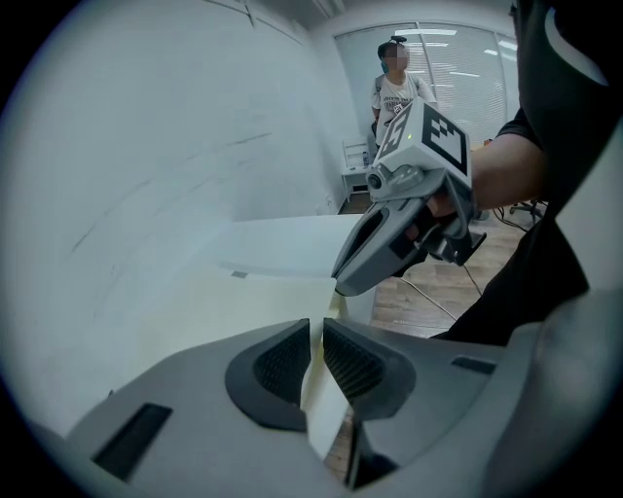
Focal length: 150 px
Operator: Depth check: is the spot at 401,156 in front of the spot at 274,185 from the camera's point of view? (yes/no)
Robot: yes
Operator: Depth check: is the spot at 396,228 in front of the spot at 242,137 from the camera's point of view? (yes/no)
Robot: yes
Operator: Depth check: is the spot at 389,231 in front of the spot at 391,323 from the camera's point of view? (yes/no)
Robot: yes
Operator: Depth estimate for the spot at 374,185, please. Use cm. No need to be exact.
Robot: 14 centimetres
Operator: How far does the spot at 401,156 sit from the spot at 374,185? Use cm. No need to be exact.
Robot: 5 centimetres
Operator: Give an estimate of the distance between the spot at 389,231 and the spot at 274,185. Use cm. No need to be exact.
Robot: 86 centimetres
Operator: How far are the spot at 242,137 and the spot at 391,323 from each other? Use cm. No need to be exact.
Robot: 133 centimetres
